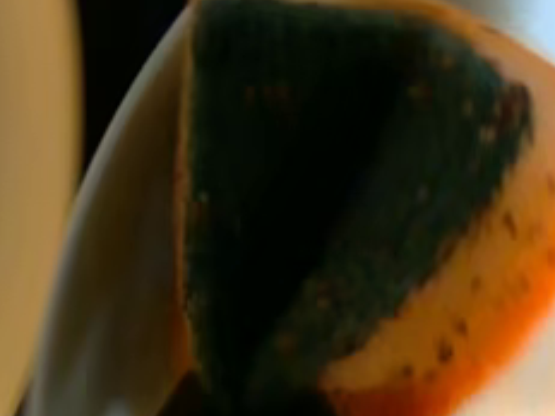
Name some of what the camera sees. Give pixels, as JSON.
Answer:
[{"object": "sponge", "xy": [373, 193]}]

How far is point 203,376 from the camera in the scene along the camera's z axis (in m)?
0.083

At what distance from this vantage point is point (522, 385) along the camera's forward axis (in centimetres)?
11.8

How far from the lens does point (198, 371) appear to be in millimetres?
83

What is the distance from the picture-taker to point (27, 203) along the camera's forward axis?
0.107 m

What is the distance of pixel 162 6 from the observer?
10.8 centimetres

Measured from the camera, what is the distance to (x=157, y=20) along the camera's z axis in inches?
4.27

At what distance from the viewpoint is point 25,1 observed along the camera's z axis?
105 millimetres
